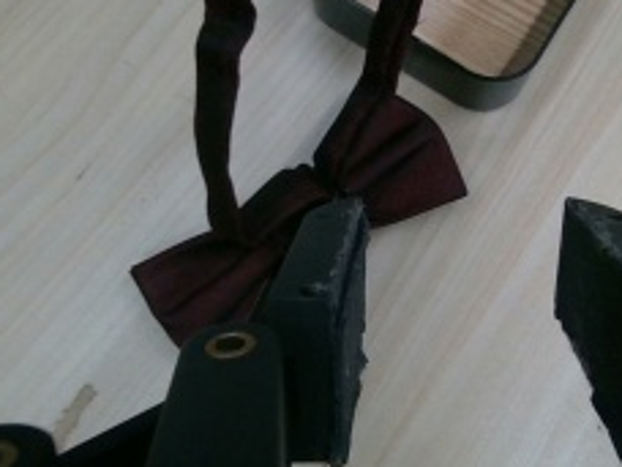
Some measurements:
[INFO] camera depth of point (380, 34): 17.4 centimeters.
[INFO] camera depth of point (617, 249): 7.8 centimeters.
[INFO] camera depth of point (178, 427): 6.1 centimeters.
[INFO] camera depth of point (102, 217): 23.7 centimeters.
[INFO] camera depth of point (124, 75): 24.8 centimeters.
